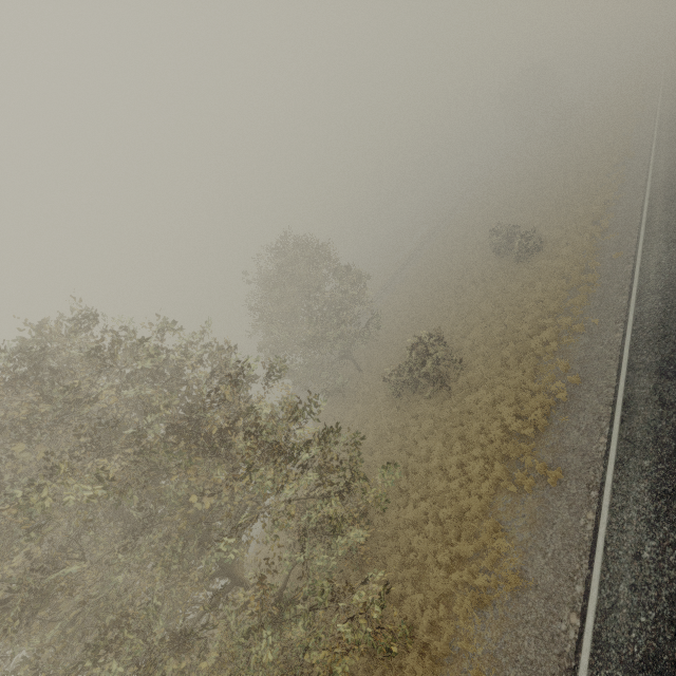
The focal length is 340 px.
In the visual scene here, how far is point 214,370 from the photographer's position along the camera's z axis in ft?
40.4

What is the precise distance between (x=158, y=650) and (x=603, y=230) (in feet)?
102

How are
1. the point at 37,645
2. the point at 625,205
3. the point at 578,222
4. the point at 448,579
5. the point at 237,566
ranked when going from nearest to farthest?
the point at 37,645 < the point at 448,579 < the point at 237,566 < the point at 625,205 < the point at 578,222

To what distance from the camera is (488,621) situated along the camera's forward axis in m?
10.2

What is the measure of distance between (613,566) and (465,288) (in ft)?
79.8

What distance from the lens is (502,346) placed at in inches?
808

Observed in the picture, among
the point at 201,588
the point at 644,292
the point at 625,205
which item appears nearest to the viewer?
the point at 201,588

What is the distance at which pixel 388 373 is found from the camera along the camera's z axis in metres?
23.0

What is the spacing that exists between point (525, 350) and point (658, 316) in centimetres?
568

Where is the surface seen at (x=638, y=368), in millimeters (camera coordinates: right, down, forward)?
(11759, 1178, 13227)

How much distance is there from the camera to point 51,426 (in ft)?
25.7

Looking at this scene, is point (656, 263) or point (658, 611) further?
point (656, 263)

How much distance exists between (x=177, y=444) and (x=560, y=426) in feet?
46.3

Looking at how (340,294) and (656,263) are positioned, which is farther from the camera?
(340,294)

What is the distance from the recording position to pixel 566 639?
28.8ft

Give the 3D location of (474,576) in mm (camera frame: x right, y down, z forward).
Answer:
(4629, 8060, 11438)

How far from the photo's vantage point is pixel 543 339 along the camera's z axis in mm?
17969

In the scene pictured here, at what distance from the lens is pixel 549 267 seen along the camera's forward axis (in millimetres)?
23609

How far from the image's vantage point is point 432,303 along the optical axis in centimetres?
3331

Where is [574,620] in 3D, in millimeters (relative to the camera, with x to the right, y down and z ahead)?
(6242, 7471, 8938)

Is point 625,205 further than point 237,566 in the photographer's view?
Yes
